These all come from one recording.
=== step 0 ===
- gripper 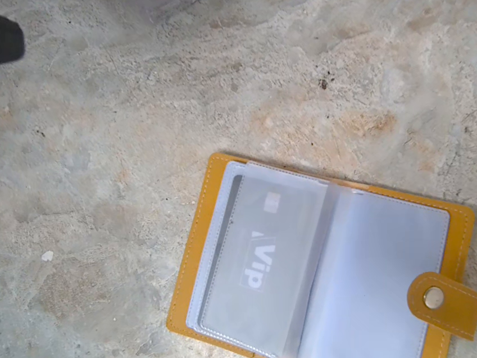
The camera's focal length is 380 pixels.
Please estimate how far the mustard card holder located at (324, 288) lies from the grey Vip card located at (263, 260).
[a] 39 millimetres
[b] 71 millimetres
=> a
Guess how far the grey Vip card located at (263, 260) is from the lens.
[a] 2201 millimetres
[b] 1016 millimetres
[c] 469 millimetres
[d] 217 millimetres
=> d
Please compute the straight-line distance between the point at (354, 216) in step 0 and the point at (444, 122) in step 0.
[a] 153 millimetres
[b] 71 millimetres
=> b
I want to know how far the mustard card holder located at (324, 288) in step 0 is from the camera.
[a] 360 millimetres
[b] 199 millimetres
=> b
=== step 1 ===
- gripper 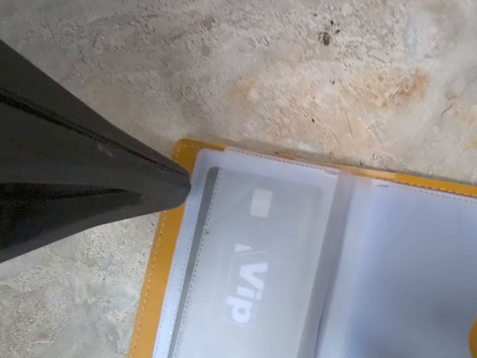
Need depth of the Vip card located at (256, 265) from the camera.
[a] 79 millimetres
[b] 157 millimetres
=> b
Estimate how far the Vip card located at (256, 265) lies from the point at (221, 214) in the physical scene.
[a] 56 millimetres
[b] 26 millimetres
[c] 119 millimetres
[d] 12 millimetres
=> b
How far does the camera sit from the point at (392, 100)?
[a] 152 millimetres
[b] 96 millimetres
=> a
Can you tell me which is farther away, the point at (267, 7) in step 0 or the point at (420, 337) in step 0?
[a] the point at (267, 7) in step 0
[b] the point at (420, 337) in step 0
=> a
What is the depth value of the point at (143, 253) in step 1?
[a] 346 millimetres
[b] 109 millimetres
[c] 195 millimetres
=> c
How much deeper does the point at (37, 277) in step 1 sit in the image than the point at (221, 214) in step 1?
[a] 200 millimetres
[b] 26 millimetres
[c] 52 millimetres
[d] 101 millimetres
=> c
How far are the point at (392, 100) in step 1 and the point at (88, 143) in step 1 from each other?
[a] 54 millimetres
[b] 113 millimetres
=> b
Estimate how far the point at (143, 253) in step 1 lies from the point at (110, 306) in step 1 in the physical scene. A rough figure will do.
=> 28 millimetres
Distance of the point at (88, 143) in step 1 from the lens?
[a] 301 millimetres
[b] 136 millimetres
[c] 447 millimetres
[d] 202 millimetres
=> b
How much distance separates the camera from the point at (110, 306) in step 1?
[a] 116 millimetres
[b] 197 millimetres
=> b
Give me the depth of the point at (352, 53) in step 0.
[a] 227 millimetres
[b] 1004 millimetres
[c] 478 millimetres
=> a
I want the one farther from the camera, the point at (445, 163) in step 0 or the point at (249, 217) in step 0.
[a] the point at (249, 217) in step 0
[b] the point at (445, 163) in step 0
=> a
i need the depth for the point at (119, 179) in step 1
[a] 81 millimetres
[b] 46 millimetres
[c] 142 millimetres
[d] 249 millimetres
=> c
